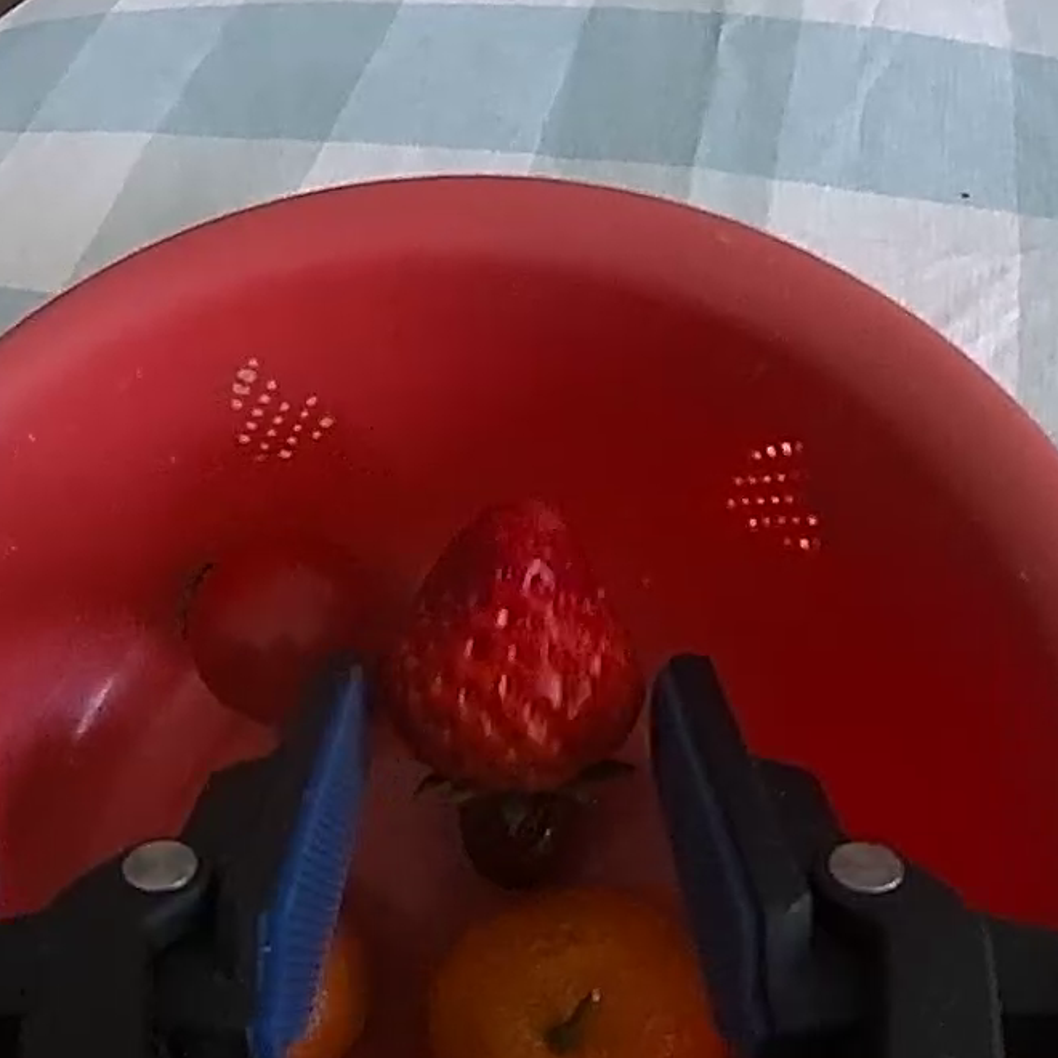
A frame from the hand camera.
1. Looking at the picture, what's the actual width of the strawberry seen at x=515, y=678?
3 cm
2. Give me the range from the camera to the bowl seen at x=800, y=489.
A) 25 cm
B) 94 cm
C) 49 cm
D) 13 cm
D
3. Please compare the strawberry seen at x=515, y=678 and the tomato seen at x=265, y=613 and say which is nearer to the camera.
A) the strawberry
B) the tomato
A
